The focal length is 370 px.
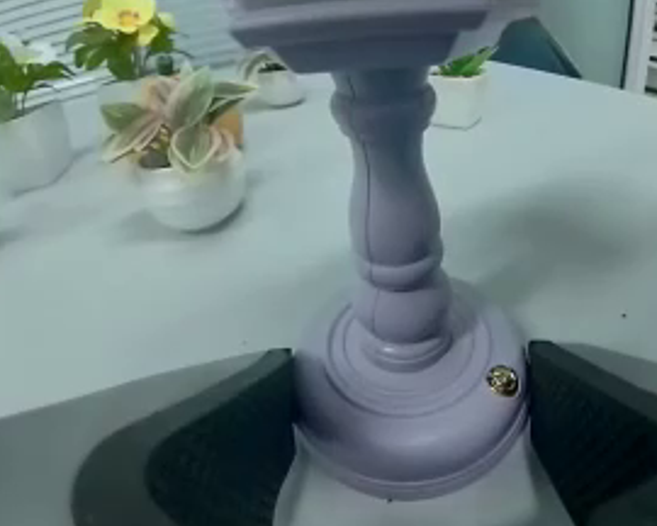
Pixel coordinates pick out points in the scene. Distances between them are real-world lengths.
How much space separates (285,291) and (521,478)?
11.3cm

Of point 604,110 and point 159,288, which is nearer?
point 159,288

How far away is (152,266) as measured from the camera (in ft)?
0.64

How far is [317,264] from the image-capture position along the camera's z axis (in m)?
0.18

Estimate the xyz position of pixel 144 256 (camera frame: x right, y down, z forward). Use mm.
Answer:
(-101, 0, 203)

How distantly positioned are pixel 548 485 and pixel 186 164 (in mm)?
172

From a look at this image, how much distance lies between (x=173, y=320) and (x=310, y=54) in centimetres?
14.2

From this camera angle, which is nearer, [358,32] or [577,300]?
[358,32]

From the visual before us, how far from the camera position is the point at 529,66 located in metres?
0.74

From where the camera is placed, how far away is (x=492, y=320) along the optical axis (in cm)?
11.5

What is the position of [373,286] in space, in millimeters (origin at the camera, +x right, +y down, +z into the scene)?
(11, 6, 89)

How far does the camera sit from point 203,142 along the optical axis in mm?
167

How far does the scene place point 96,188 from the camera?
0.29 m

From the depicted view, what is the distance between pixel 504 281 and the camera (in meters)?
0.14

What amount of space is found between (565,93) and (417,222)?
409 millimetres

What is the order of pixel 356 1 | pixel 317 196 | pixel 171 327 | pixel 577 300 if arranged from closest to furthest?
pixel 356 1
pixel 577 300
pixel 171 327
pixel 317 196

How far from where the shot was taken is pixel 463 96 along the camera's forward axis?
263 mm

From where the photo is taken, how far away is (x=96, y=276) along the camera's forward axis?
7.69 inches

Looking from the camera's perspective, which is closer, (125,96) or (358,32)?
(358,32)

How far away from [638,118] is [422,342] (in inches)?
13.67

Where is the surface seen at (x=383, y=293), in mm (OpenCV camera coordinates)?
(13, 7, 89)

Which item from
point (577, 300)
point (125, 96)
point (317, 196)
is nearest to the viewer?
point (577, 300)

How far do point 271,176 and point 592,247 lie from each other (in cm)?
20.9
